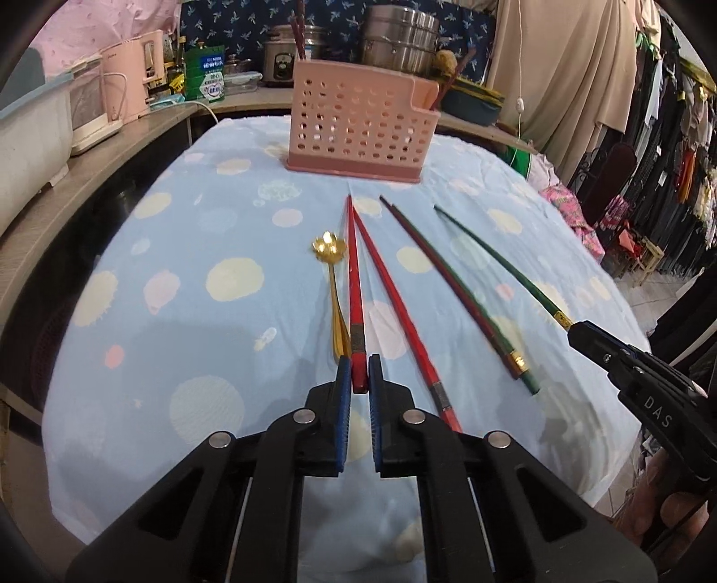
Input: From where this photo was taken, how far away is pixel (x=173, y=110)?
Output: 439 mm.
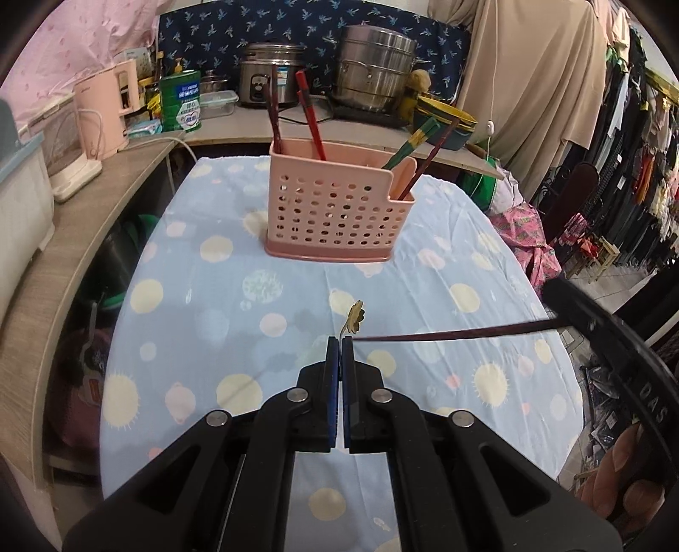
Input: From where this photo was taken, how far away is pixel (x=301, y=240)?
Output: 336 mm.
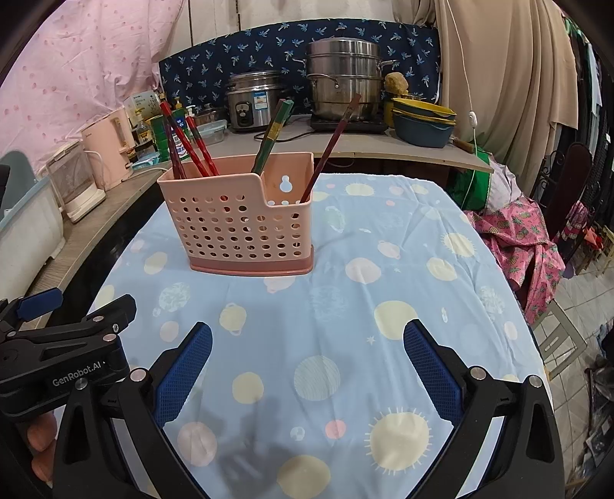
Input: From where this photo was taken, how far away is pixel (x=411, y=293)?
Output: 281 mm.
